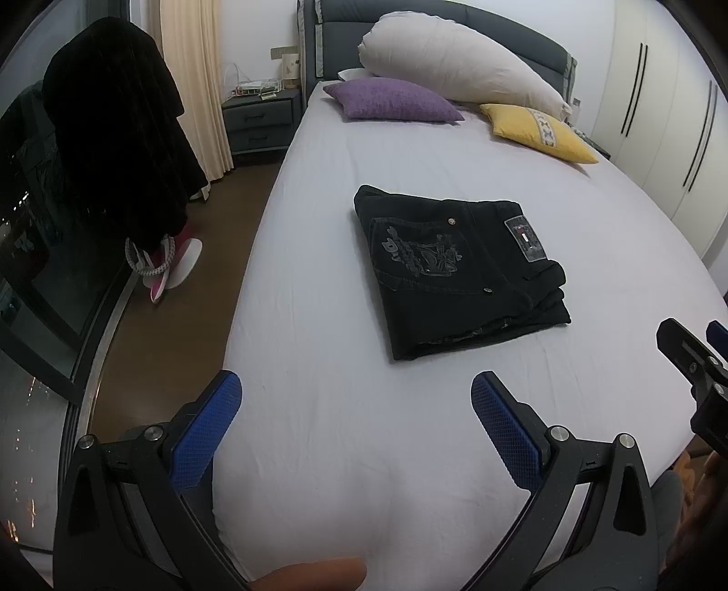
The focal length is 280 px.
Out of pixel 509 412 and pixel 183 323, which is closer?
pixel 509 412

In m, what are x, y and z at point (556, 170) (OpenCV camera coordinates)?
(0.615, -0.396, 0.632)

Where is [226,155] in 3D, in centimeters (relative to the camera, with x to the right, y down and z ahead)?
(-89.6, -98.5, 159.8)

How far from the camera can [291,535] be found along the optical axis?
0.495 ft

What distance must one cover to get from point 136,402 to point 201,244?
0.858 meters

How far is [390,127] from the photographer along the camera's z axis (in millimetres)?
694

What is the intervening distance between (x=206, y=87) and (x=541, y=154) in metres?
1.768

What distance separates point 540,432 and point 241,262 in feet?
4.357

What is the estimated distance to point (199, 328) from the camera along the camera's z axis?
1006 millimetres

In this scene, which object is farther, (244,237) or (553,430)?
(244,237)

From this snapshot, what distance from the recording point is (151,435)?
6.2 cm

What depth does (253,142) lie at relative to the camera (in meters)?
1.590

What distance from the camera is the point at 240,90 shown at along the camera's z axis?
4.599 feet

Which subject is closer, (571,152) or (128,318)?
(571,152)

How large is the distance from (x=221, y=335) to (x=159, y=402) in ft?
1.225

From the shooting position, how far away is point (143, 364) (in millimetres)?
884

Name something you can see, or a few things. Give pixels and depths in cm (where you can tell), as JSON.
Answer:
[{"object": "purple cushion", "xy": [396, 105], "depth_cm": 70.5}, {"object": "bed", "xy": [328, 282]}, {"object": "yellow cushion", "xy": [541, 132], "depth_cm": 66.3}, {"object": "dark padded headboard", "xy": [541, 43]}, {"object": "nightstand", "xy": [261, 121], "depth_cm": 144.1}, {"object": "long pale pillow", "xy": [460, 73], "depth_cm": 89.1}]

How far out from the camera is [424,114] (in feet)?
2.405
